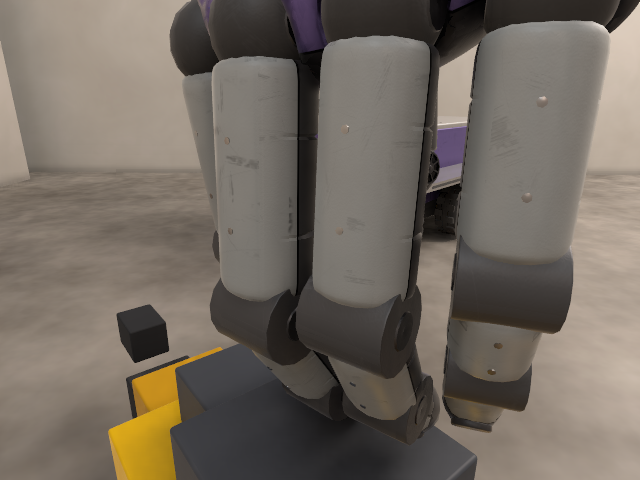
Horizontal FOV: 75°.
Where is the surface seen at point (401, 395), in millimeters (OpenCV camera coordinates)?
(25, 47, 126)

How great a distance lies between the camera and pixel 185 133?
6.263 ft

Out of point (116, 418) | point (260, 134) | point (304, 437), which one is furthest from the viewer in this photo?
point (116, 418)

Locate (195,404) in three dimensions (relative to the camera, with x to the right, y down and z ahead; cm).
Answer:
(-7.2, 9.5, 24.0)

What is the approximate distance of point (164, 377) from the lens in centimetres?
32.2

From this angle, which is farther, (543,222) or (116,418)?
(116,418)

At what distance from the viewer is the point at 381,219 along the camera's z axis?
3.82 inches

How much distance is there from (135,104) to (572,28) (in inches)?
81.58

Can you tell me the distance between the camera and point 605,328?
2.096ft

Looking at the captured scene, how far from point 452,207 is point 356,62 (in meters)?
0.963

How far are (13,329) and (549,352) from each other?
2.570 ft

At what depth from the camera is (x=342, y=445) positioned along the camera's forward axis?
0.604 feet

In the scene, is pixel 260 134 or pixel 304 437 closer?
pixel 260 134

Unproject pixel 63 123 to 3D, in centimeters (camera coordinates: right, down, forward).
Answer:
(-117.0, -53.1, 188.8)

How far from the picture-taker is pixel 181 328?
0.630 metres

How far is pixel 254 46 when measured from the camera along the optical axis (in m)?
0.106

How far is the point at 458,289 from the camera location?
9.7 centimetres

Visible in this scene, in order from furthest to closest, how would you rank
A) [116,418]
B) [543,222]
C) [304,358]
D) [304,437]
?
[116,418] → [304,437] → [304,358] → [543,222]

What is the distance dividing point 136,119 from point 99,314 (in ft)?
4.823

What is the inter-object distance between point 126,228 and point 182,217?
16.2 cm

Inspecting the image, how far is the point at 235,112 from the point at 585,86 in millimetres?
80

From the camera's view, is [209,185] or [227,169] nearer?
[227,169]

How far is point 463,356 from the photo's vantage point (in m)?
0.112
